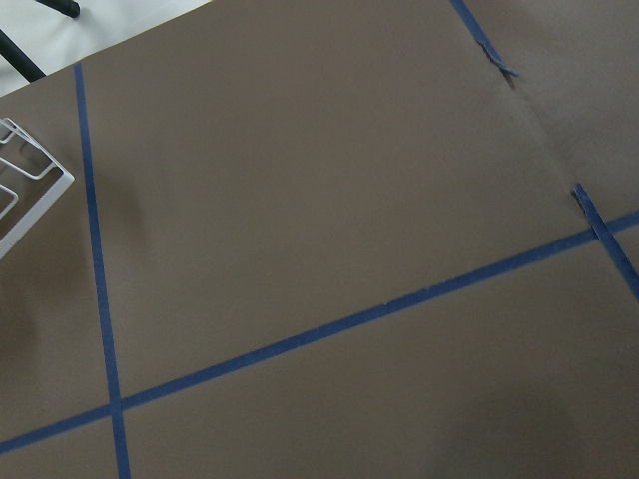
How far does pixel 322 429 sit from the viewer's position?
13.25 inches

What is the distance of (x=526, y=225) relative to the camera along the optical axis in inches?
13.86

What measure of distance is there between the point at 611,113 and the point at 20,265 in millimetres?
544

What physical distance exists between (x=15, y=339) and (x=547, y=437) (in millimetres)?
446

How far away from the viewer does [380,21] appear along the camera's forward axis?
1.477 feet

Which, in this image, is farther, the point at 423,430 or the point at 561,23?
the point at 561,23

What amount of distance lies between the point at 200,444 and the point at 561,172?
1.141 feet

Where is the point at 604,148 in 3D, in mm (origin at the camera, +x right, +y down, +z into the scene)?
(220, -73, 358)

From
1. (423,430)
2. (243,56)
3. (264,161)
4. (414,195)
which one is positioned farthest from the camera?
(243,56)

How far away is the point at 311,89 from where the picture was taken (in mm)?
441

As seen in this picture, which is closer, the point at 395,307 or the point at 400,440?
the point at 400,440

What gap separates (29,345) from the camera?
41.8cm

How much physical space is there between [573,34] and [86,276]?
483mm

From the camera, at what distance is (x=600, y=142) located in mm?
360

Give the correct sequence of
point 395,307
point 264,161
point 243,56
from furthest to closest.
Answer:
point 243,56, point 264,161, point 395,307

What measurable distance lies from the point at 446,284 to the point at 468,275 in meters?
0.018

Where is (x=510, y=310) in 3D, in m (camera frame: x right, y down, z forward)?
(0.137, 0.049, 0.334)

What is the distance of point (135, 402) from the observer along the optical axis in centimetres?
37.6

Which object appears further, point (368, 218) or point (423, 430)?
point (368, 218)

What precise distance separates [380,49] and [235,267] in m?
0.246

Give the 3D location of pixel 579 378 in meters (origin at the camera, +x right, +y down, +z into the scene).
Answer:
(0.174, 0.091, 0.310)

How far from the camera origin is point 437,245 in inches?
14.28

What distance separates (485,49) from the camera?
0.412 meters
